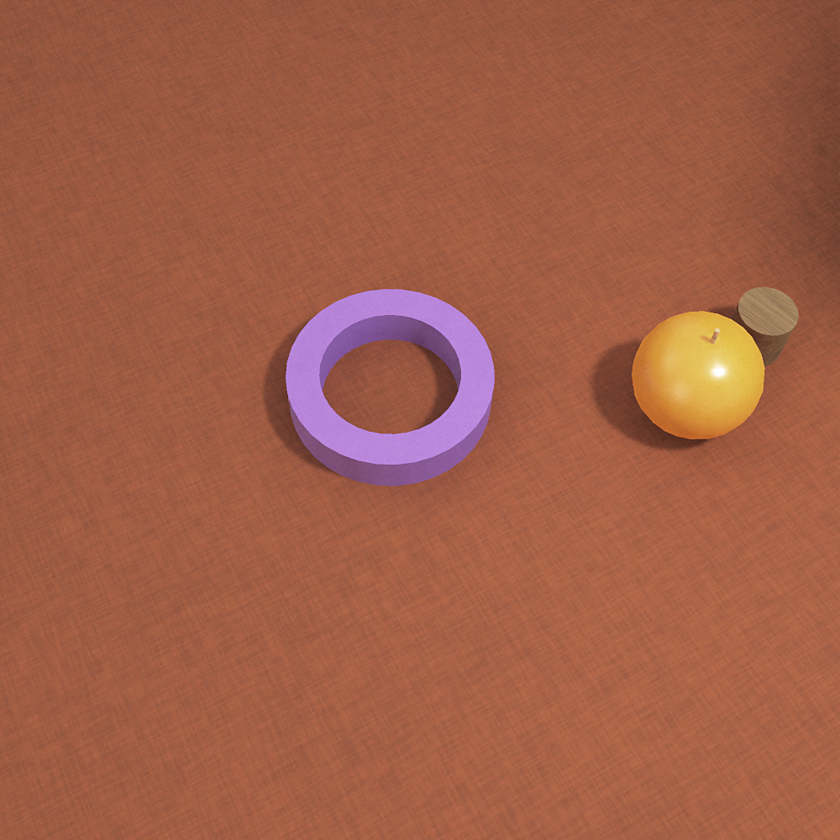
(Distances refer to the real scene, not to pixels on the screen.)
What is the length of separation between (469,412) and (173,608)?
18.0 cm

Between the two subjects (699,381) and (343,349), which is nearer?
(699,381)

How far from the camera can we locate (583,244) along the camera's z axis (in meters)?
0.655

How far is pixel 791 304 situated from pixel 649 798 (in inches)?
10.92

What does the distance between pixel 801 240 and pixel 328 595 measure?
36.4 centimetres

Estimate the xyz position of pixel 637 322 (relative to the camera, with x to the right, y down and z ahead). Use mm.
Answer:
(127, -57, 626)

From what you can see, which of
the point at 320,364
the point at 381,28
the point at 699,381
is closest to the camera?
the point at 699,381

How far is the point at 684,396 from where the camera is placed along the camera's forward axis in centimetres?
54.2

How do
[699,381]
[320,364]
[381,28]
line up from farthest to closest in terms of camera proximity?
1. [381,28]
2. [320,364]
3. [699,381]

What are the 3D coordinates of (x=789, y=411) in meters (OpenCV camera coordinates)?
(0.205, -0.005, 0.597)

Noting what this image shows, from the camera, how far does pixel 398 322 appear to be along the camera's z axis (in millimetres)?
602

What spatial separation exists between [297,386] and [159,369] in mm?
88

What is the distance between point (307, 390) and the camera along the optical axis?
0.570 m

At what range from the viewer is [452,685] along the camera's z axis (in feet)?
1.691

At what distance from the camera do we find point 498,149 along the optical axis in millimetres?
693

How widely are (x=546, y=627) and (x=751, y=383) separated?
161 mm

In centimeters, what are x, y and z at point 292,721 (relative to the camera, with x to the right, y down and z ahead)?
(-6.0, 14.2, 50.5)

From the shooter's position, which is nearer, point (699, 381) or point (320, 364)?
point (699, 381)

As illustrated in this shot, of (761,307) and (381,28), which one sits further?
(381,28)

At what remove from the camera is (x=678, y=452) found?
0.583m

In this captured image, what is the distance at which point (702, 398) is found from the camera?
0.540 metres

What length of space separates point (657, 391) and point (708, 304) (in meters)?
0.110

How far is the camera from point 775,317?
1.936 ft
